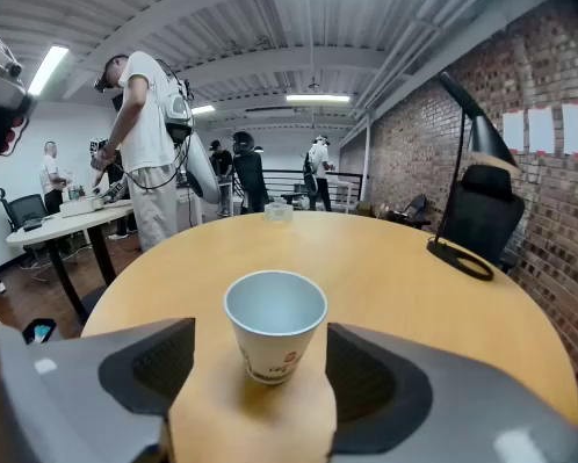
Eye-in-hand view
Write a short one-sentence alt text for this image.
A gripper approaches a paper cup on a round wooden table in a busy workspace.
I need the actual distance from the cup at <274, 341> to pixel <172, 297>, not the on-screen one.
205 mm.
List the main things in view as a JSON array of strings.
["paper cup", "round wooden table", "gripper jaws", "black desk lamp", "black chair", "white table", "people", "brick wall", "papers on the wall", "ceiling lights", "railing"]
From this vantage point, how far off is pixel <172, 297>?
222 mm.
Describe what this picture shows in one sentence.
A gripper's two dark-padded jaws reach toward a pale paper cup on a round wooden table, while several people stand in the background of a room with a brick wall and a white ceiling.
